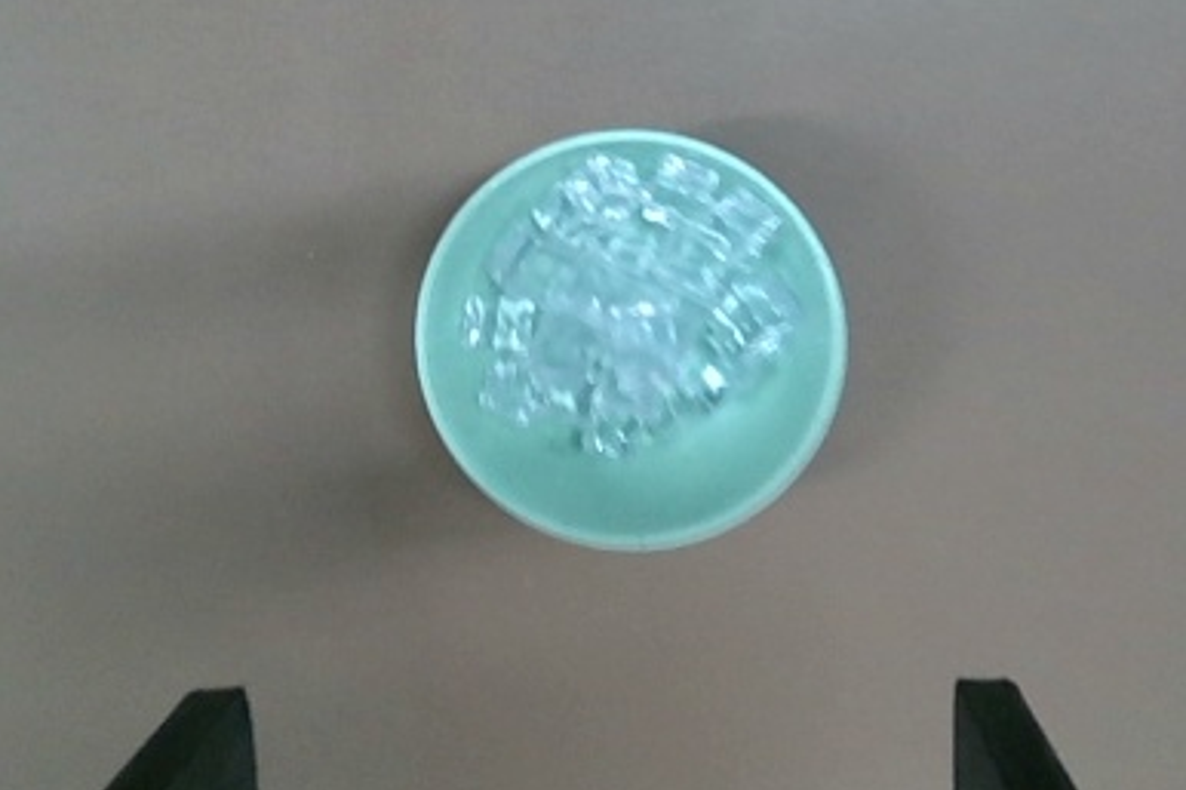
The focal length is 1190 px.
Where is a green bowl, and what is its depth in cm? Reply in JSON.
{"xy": [692, 484], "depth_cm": 40.3}
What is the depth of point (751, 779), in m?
0.459
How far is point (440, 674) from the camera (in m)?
0.450
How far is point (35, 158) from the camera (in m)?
0.412
